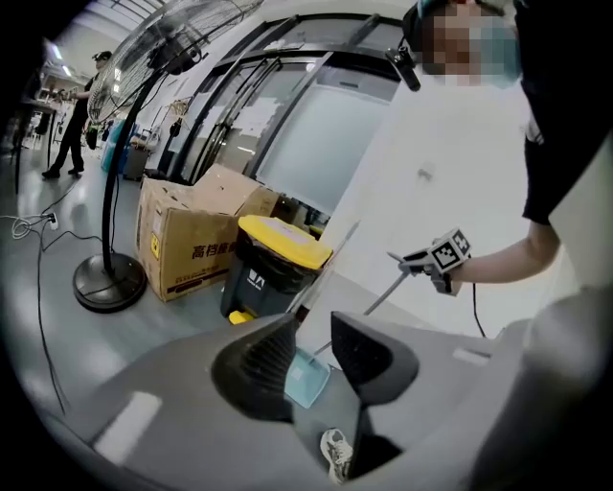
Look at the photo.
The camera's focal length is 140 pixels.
Any yellow-lidded bin in view? Answer yes or no. -> yes
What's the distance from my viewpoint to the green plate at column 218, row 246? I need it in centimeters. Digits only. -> no green plate visible
Where in the image do you see the cardboard box, and how far from the camera (in centimeters)? -> column 188, row 245, 53.7 cm
Estimate how far from the lens the spot at pixel column 432, row 293 is. I need it in centimeters. Digits only. -> 68.6
